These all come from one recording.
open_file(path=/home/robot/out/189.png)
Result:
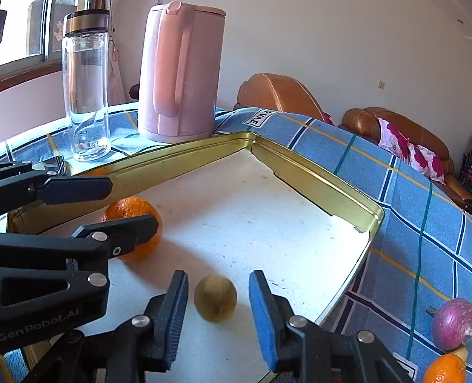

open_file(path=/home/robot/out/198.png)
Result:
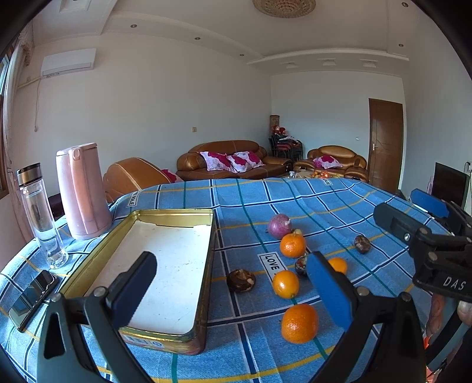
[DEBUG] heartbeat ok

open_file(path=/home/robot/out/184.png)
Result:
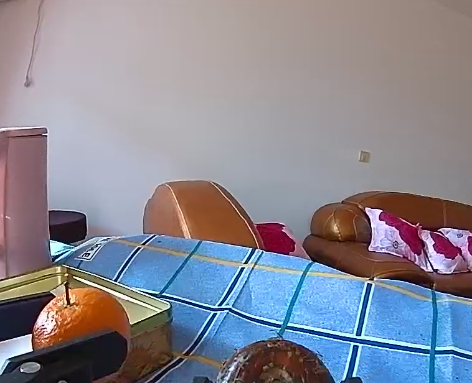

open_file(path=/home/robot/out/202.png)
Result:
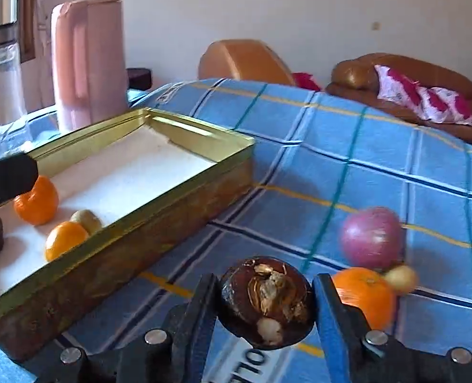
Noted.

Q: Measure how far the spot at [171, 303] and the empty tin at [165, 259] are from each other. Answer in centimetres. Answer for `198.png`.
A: 10.3 cm.
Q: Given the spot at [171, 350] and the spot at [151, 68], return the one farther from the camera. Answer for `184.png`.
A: The spot at [151, 68].
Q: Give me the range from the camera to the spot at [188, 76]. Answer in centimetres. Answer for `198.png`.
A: 243.4 cm.
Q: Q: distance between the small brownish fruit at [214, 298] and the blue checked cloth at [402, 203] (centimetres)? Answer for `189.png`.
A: 29.3 cm.
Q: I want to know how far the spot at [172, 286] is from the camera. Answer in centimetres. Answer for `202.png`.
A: 19.4 cm.
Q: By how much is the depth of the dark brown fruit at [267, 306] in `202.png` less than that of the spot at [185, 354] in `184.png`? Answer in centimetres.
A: 23.9 cm.
